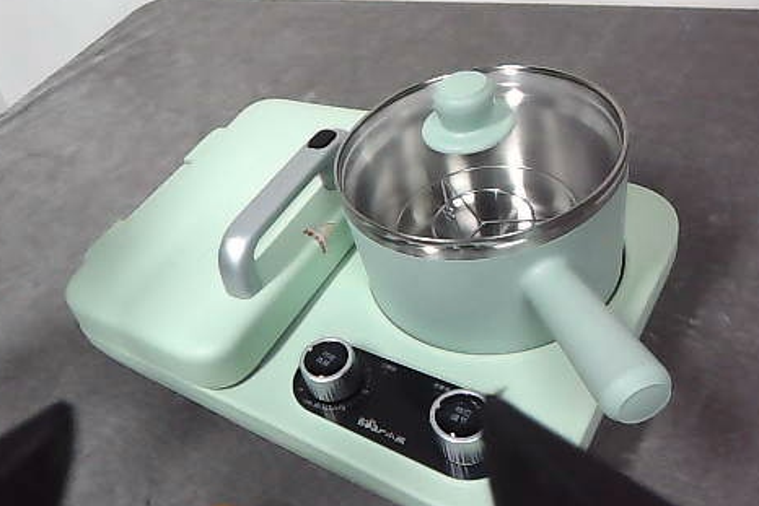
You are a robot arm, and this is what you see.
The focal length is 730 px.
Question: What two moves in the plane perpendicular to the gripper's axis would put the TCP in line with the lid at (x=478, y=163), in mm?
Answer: 112 millimetres right / 32 millimetres down

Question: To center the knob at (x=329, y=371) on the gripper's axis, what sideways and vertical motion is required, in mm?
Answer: 30 millimetres right / 144 millimetres down

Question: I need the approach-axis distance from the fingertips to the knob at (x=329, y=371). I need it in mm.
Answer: 257 millimetres

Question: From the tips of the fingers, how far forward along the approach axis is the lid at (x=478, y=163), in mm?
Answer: 291 millimetres

